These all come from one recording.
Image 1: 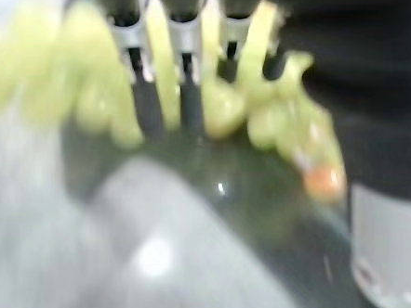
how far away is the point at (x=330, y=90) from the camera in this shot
The estimated depth of the point at (x=330, y=90) from the camera is 6 cm.
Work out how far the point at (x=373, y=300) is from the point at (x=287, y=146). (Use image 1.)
As the crow flies, the point at (x=373, y=300) to the point at (x=287, y=146) is 9 cm.
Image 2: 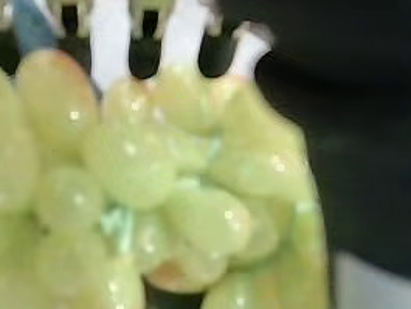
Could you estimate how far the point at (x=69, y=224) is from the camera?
The point at (x=69, y=224) sits 10 cm from the camera.
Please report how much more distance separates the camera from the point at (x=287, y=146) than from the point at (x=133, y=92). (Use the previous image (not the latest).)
Relative to the camera, the point at (x=287, y=146) is deeper than the point at (x=133, y=92) by 5 cm.
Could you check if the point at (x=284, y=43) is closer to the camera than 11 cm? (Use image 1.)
Yes.
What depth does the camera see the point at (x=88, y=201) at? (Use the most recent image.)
The distance between the camera and the point at (x=88, y=201) comes out to 10 cm.
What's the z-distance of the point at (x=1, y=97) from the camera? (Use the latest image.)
In camera coordinates, the point at (x=1, y=97) has a depth of 10 cm.
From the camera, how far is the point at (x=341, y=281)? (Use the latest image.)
The distance from the camera to the point at (x=341, y=281) is 8 cm.
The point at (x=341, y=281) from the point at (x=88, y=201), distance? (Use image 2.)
The point at (x=88, y=201) lies at a distance from the point at (x=341, y=281) of about 5 cm.
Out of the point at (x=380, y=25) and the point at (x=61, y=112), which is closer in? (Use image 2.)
Out of the point at (x=380, y=25) and the point at (x=61, y=112), closest to the camera is the point at (x=380, y=25).
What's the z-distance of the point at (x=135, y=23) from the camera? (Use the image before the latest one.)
The point at (x=135, y=23) sits 10 cm from the camera.
